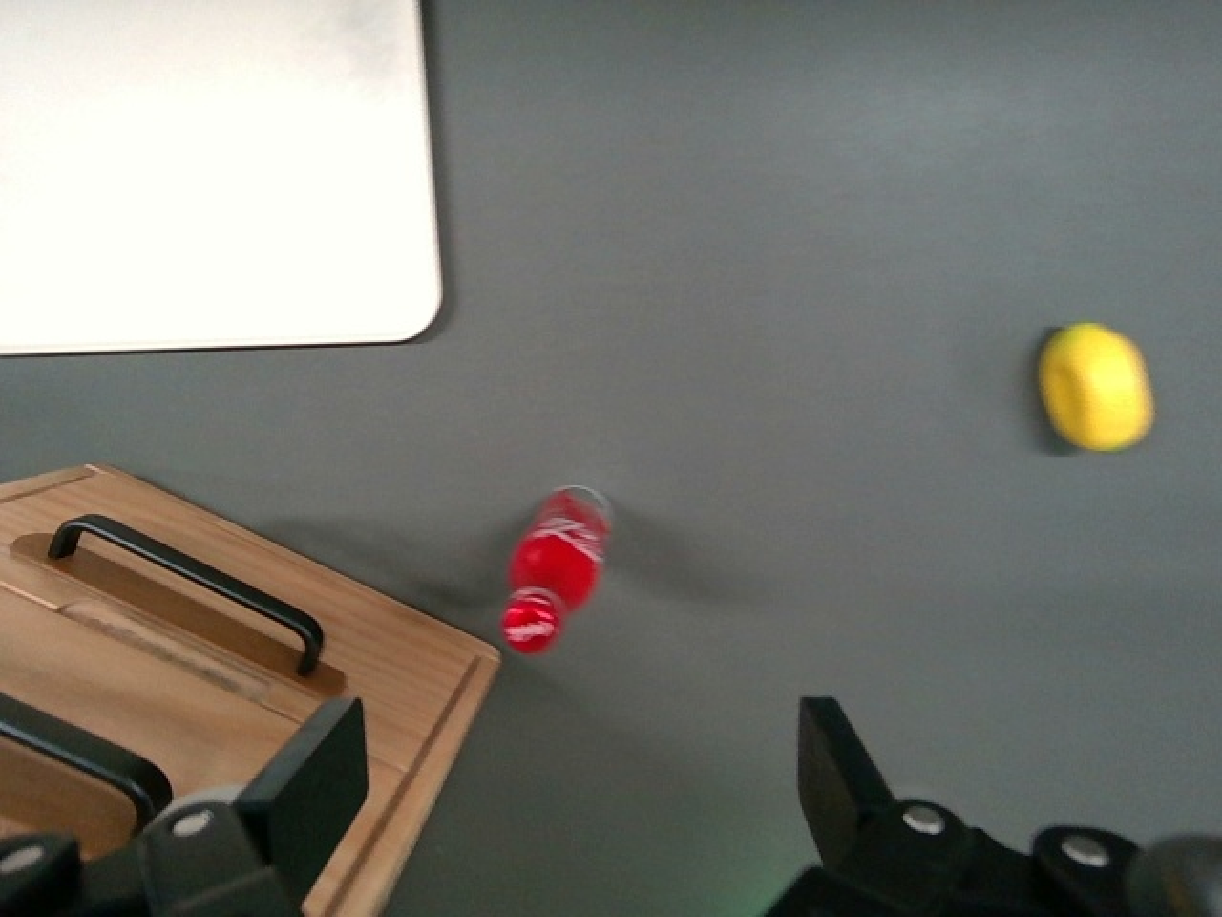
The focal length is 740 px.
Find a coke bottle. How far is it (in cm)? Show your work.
Location: (558, 558)
Edges: (515, 550), (592, 588)
Span in the image = √((592 − 515)² + (588 − 550)²) = 86 px
True span ≈ 5.0 cm
Distance = focal length × true span / span in the image = 740 × 5.0 / 86 = 43.0 cm
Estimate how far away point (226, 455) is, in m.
0.55
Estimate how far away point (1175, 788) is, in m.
0.57
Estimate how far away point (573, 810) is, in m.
0.60
